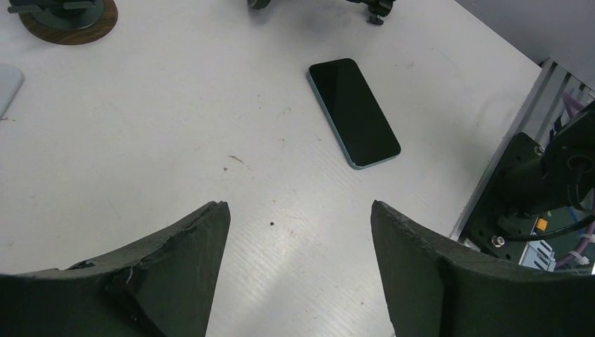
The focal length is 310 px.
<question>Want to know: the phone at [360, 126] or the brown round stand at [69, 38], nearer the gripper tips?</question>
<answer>phone</answer>
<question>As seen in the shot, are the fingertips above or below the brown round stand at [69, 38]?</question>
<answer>below</answer>
